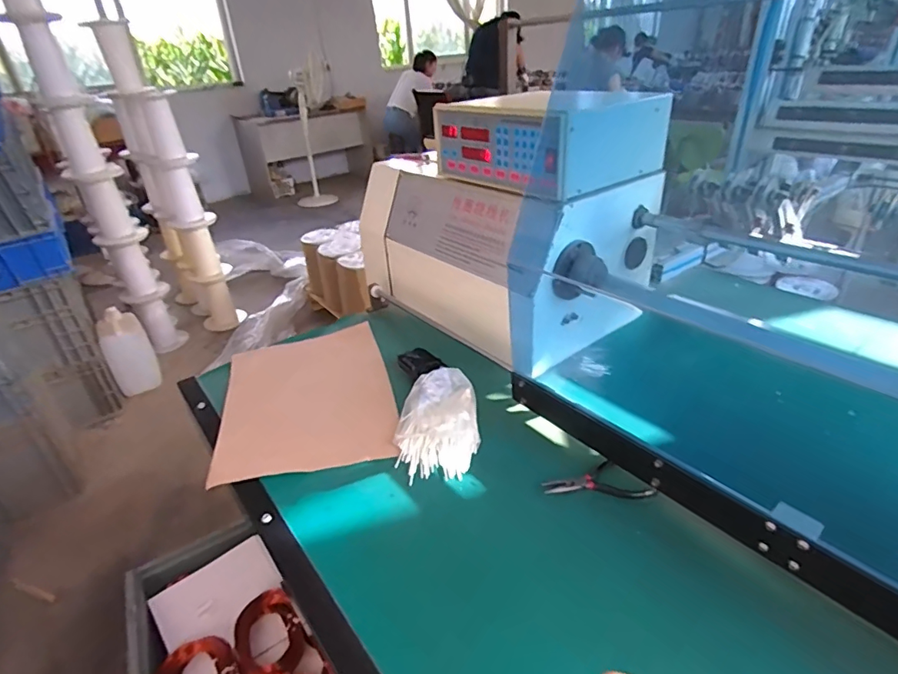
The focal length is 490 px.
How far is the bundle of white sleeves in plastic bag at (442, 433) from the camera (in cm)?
66.7
